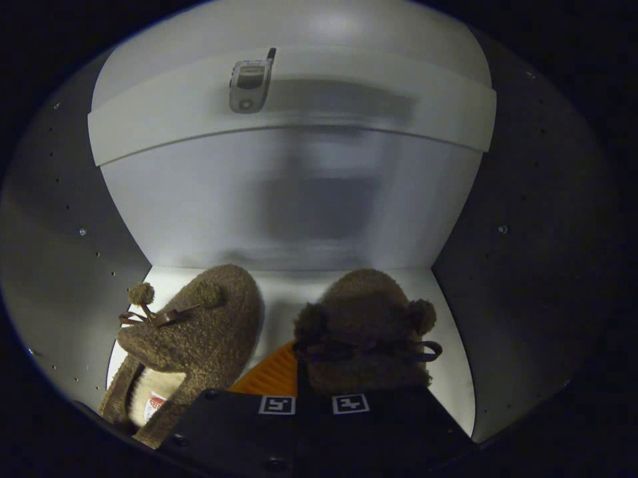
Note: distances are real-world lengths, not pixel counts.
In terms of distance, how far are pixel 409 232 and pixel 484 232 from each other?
0.066 meters

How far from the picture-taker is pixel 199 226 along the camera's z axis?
0.557ft

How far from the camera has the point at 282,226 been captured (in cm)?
17.1

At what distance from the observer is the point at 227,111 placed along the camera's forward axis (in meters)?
0.104

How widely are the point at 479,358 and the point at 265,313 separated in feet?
0.608

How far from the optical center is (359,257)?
0.647 ft

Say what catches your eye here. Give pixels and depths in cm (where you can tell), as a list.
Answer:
- shoe cabinet [50,220]
- phone [249,84]
- shelf [349,105]: 10.6 cm

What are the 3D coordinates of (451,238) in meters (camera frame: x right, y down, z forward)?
(0.122, -0.002, 0.175)

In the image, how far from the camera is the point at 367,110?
0.107 m

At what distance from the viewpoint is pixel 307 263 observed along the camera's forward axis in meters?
0.203

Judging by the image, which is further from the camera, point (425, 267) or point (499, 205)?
point (425, 267)

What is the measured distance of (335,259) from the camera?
0.199 metres

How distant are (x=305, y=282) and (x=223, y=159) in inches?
5.48

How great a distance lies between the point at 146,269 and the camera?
0.681 feet

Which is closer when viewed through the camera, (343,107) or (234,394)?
(234,394)

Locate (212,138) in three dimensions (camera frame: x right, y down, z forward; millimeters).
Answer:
(-69, -77, 117)

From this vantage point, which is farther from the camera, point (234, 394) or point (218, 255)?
point (218, 255)

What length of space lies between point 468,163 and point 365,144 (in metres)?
0.083
